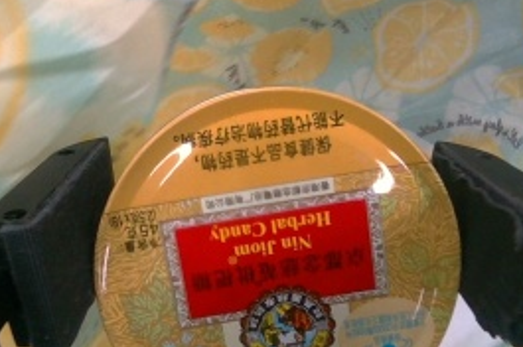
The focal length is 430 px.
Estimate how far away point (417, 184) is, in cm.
8.1
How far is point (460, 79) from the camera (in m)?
0.209
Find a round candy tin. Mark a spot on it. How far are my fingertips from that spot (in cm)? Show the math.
Where the fingertips would meet: pixel (259, 188), depth ≈ 10.8 cm
Round candy tin: pixel (277, 249), depth ≈ 8.0 cm
Forward = object depth - fingertip depth = 8.0 - 10.8 = -2.8 cm
Right of the fingertips ≈ 0.2 cm
Down from the fingertips ≈ 1.3 cm
Straight-line distance = sqrt(forward^2 + right^2 + down^2) = sqrt((-2.8)^2 + 0.2^2 + 1.3^2) = 3.1 cm
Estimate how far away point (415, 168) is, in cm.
8.1
